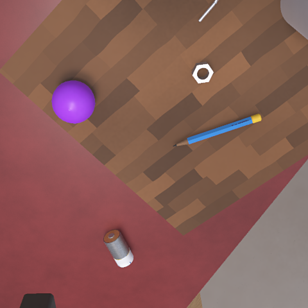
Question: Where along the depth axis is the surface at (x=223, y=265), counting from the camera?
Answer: 1.108 metres

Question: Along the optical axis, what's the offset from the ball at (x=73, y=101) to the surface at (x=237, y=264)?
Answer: 0.716 metres

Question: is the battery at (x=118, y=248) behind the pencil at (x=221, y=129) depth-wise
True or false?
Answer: true

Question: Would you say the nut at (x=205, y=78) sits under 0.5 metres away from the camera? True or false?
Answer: true

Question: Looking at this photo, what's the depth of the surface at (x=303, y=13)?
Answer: 0.263 metres

